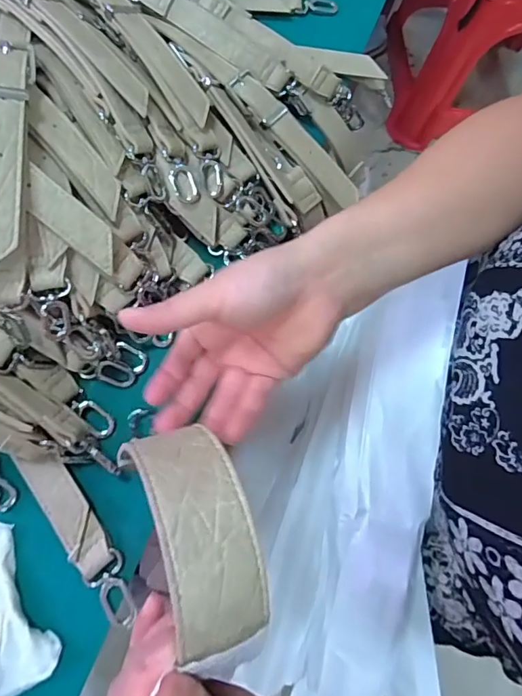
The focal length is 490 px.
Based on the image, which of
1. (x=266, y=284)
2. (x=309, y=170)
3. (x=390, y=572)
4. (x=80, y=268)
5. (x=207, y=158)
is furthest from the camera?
(x=390, y=572)

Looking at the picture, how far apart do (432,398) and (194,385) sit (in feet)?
0.657

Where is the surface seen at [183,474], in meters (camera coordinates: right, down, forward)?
(-0.035, 0.051, 0.241)

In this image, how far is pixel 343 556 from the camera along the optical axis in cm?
44.4

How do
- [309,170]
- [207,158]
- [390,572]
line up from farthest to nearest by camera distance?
1. [390,572]
2. [309,170]
3. [207,158]

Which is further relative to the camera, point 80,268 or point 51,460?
point 51,460

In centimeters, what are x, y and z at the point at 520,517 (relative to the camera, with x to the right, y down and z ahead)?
(11.9, 7.0, 24.8)

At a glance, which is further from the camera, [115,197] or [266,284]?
[115,197]

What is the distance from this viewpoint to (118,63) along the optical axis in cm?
31.2

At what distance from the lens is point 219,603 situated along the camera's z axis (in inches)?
8.94

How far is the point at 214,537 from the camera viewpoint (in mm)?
229

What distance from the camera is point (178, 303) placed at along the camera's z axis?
0.872ft

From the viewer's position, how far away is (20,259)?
29.3cm

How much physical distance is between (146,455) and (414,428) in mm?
238

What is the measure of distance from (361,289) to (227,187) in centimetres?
14.1

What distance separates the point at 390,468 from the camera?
1.360 ft

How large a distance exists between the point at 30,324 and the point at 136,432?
0.104 metres

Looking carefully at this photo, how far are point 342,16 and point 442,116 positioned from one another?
777 millimetres

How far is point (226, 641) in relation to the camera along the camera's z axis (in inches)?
9.17

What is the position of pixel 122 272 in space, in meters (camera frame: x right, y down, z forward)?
(-0.091, -0.054, 0.317)

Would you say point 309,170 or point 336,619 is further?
point 336,619

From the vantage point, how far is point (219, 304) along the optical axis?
26.5 cm

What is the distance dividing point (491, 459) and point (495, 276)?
3.80 inches
